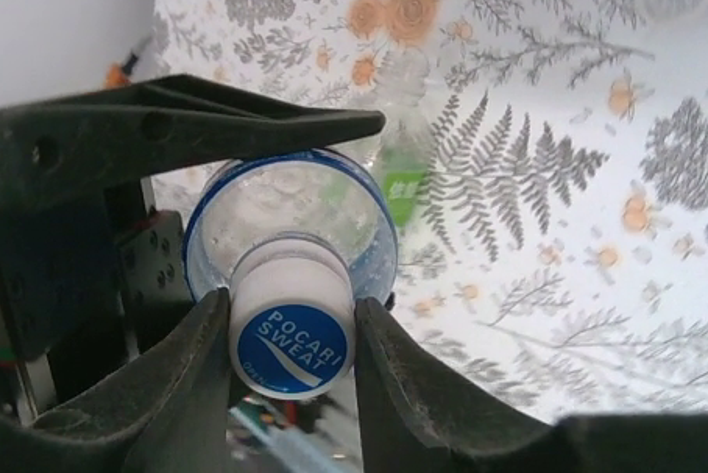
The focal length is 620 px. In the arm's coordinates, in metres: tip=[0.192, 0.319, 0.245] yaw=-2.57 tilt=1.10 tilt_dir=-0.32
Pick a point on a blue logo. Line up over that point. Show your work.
Blue logo: pixel (290, 347)
Going straight down, the gripper lands at: (672, 239)
Offset right in the image ≈ 0.015 m (measured in the arm's xy plane; from this camera angle, the point appears left of the landing spot)
Offset up in the image ≈ -0.005 m
Image right, in the arm's axes = (cos(yaw), sin(yaw)) = (cos(-2.57), sin(-2.57)) = (-0.841, -0.541)
Image up, in the arm's axes = (-sin(yaw), cos(yaw)) = (0.541, -0.841)
Move = offset right × image right + offset up × image up = 0.015 × (-0.841, -0.541) + (-0.005) × (0.541, -0.841) = (-0.015, -0.004) m
New position = tip + move = (0.192, 0.319) + (-0.015, -0.004) = (0.177, 0.315) m
Length of the move = √((-0.015)² + (-0.004)²) = 0.016 m
Already lined up (within 0.02 m)? 0.016 < 0.02, so yes
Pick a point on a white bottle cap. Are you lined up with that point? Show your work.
White bottle cap: pixel (290, 284)
Going straight down, the gripper lands at: (672, 239)
Offset right in the image ≈ 0.013 m (measured in the arm's xy plane; from this camera angle, the point appears left of the landing spot)
Offset up in the image ≈ 0.009 m (measured in the arm's xy plane; from this camera angle, the point appears below the landing spot)
Image right, in the arm's axes = (cos(yaw), sin(yaw)) = (cos(-2.57), sin(-2.57)) = (-0.841, -0.541)
Image up, in the arm's axes = (-sin(yaw), cos(yaw)) = (0.541, -0.841)
Move = offset right × image right + offset up × image up = 0.013 × (-0.841, -0.541) + 0.009 × (0.541, -0.841) = (-0.006, -0.015) m
New position = tip + move = (0.192, 0.319) + (-0.006, -0.015) = (0.186, 0.304) m
Length of the move = √((-0.006)² + (-0.015)²) = 0.016 m
Lined up (within 0.02 m)? 0.016 < 0.02, so yes
